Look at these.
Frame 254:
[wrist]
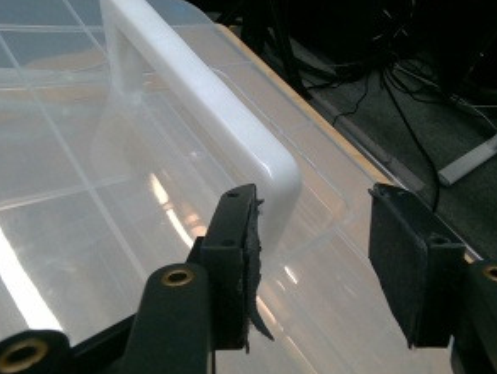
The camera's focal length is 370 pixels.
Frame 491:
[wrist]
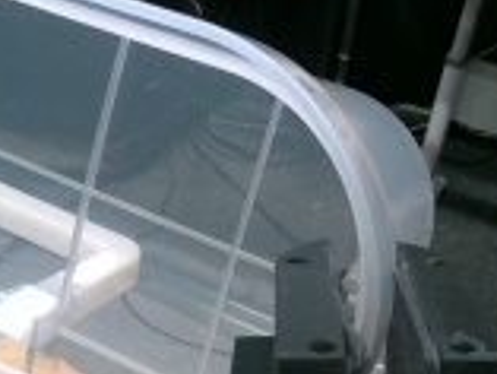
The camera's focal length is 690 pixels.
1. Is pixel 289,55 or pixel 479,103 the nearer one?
Pixel 479,103
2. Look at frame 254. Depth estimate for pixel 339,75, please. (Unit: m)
~1.63 metres
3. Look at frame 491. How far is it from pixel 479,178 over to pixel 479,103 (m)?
~0.35 metres
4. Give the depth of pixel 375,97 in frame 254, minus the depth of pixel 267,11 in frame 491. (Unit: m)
-0.25 metres
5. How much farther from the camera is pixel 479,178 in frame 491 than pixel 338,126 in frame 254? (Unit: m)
0.28 metres
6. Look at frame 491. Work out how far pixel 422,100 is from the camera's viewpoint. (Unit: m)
~1.87 metres
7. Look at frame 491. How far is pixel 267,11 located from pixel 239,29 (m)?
~0.12 metres
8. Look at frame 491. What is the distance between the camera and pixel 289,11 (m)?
~1.80 metres
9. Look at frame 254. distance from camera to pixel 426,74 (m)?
~1.76 metres
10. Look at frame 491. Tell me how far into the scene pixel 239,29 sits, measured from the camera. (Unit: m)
~1.93 metres
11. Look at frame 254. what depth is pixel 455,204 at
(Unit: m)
~1.28 metres
